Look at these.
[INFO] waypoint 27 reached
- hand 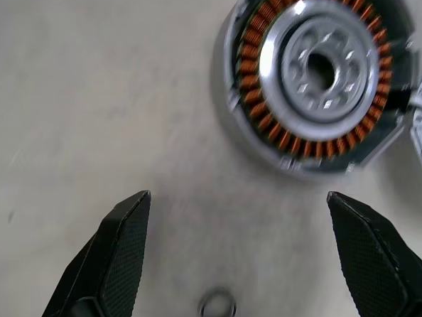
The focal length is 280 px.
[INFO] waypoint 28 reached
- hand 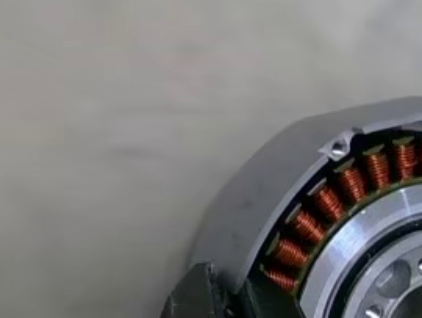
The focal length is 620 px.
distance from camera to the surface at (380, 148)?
Around 106 millimetres

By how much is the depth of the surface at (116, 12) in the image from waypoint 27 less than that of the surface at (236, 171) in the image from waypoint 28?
22 millimetres

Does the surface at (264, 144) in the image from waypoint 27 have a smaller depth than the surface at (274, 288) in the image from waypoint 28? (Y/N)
N

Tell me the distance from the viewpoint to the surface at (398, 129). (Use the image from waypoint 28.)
Around 109 millimetres

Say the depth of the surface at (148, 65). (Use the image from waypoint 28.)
Around 120 millimetres

